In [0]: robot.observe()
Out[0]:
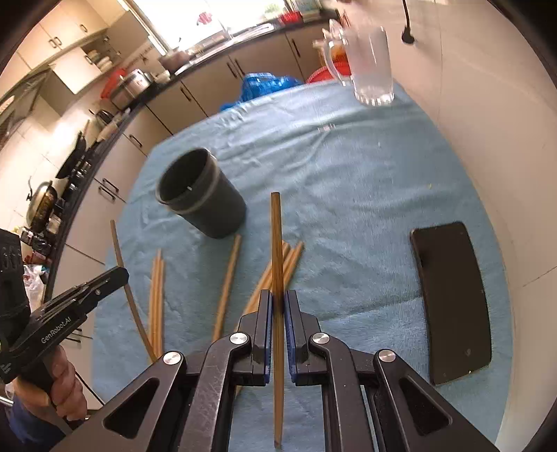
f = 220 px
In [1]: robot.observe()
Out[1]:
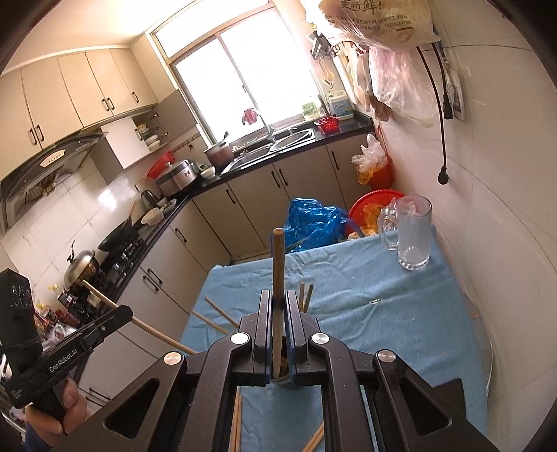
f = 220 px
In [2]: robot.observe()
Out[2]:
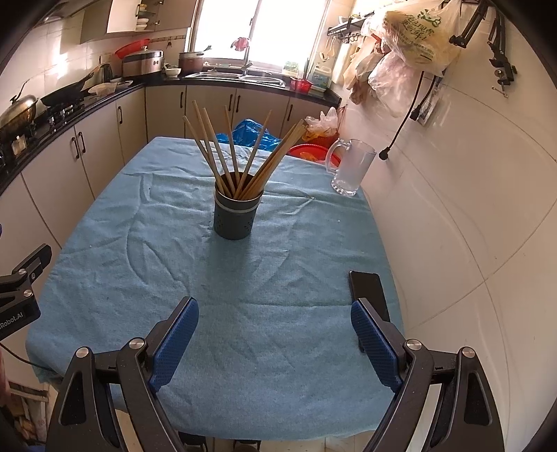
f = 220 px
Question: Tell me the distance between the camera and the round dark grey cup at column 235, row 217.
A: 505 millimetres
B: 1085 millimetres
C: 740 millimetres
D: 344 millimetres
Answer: D

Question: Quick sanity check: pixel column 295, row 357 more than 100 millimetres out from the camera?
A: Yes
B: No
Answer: A

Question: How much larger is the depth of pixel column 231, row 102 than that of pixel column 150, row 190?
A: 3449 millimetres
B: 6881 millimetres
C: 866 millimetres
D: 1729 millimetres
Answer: C

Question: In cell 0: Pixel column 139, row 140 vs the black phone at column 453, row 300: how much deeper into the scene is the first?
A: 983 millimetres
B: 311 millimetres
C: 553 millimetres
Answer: A

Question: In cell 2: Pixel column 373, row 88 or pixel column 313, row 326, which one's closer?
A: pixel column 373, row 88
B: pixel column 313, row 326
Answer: B

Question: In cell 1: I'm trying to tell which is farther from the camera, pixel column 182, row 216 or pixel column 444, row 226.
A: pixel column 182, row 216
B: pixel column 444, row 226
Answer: A

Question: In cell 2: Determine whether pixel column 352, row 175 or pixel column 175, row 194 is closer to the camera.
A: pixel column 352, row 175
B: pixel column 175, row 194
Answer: B

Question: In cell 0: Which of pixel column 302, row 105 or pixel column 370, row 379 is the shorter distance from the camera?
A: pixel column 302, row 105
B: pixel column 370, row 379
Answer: B

